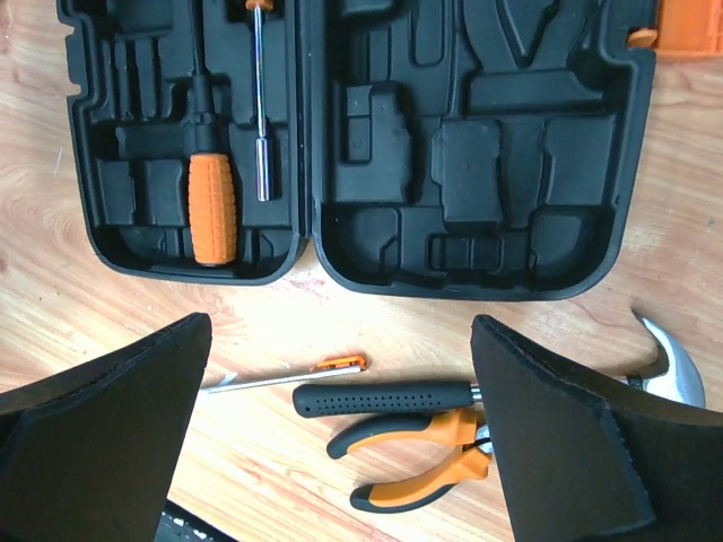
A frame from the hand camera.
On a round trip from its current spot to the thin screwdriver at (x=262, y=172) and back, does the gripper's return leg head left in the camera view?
No

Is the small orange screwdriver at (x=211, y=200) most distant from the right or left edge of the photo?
Right

